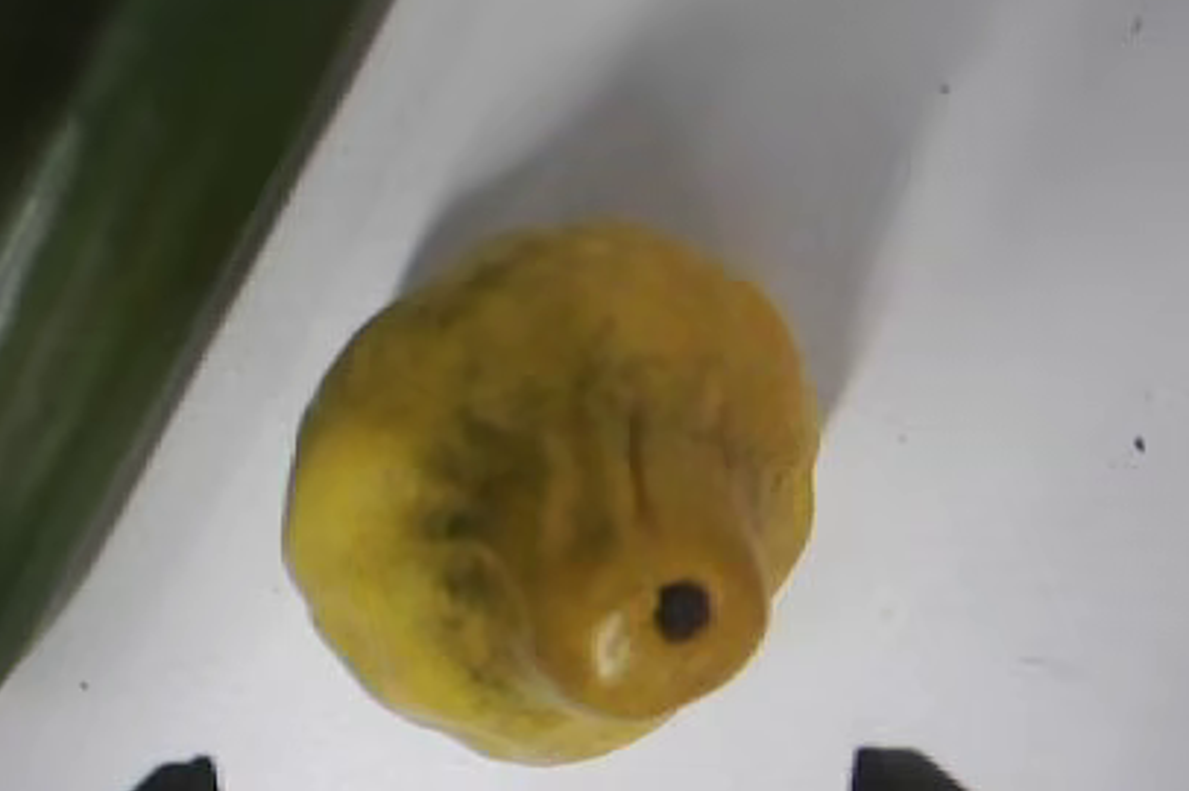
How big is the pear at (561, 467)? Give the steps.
Physical size ≈ 7.3 cm
Opposite edges: (439, 730), (668, 239)
Size in pixels = sqrt((668 - 439)^2 + (730 - 239)^2) = 542 px
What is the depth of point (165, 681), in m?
0.254
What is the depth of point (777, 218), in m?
0.217
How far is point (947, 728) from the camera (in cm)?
23.5
